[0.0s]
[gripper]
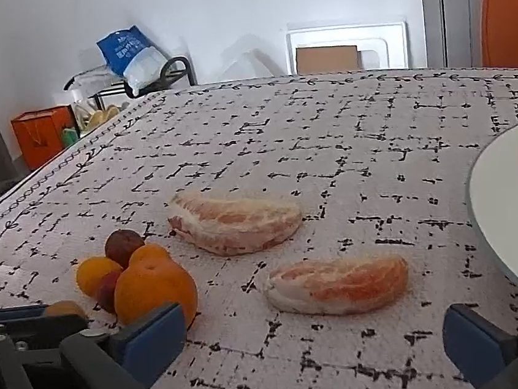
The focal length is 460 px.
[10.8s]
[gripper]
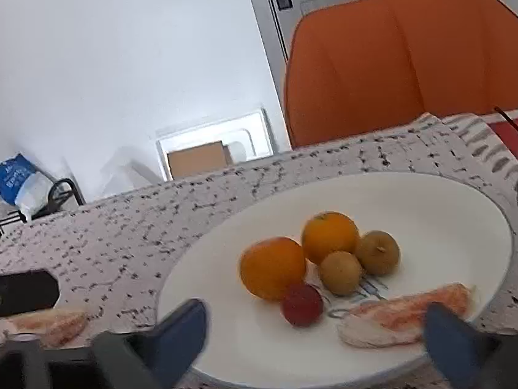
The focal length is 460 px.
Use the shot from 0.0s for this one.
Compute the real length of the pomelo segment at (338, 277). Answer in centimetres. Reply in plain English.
Somewhere around 6.6cm.
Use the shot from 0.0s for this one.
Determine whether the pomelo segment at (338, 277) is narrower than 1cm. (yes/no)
no
